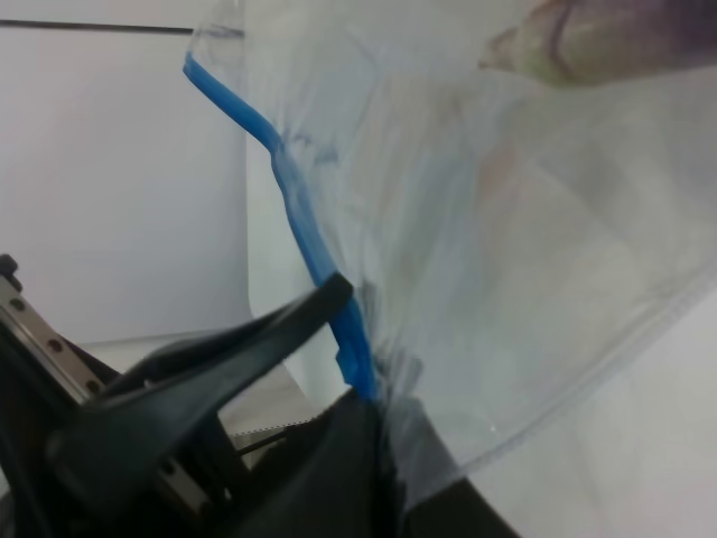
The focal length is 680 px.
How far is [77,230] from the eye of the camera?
32.34 inches

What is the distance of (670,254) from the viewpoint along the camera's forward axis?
0.247 metres

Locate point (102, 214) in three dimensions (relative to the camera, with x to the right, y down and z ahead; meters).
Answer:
(-0.310, -0.066, 0.824)

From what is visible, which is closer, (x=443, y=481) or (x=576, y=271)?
(x=443, y=481)

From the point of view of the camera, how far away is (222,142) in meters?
0.836

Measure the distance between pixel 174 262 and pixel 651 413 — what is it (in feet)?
2.333

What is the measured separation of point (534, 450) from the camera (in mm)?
319

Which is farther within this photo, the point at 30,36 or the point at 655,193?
the point at 30,36

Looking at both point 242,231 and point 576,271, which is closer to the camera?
point 576,271

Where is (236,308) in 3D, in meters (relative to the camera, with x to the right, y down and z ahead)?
(-0.169, 0.053, 0.928)

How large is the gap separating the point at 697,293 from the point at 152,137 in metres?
0.698

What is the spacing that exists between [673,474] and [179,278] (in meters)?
0.726

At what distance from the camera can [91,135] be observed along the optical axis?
78.8 centimetres

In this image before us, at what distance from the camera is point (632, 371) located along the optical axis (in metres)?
0.264

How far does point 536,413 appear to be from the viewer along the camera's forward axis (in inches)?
12.11

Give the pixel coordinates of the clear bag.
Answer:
(515,223)

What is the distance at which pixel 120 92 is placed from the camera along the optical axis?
782 millimetres

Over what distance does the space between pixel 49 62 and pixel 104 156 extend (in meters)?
0.114
